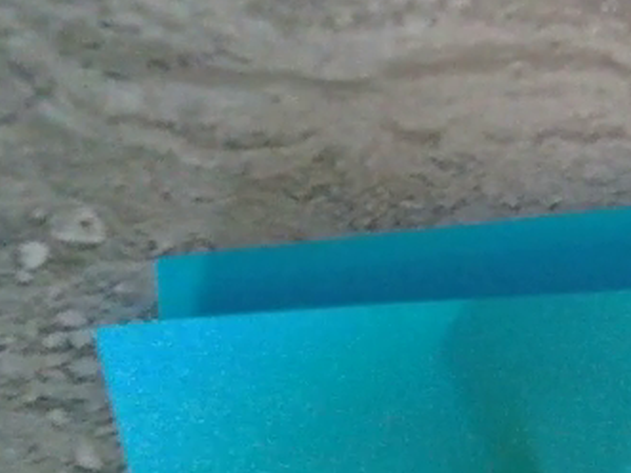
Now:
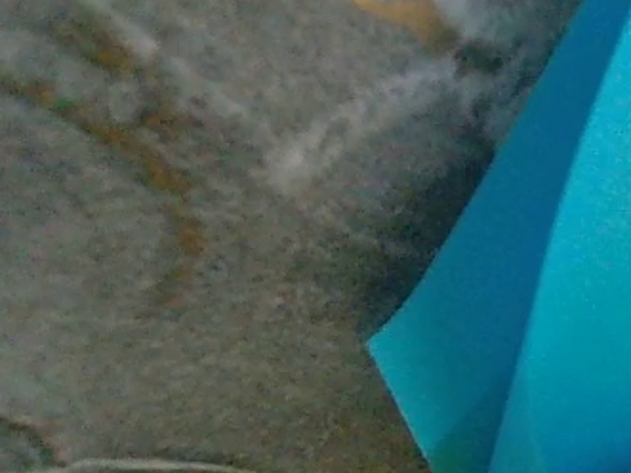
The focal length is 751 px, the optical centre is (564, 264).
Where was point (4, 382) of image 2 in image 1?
out of view
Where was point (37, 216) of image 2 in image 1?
out of view
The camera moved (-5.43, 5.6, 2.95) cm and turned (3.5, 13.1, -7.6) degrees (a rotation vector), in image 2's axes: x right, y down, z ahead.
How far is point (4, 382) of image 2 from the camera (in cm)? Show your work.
Same point in image 1: out of view, so can't triangulate
Depth by eye ≈ 4.0 cm
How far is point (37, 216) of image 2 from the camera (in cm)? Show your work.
Same point in image 1: out of view, so can't triangulate
Depth by eye ≈ 3.6 cm
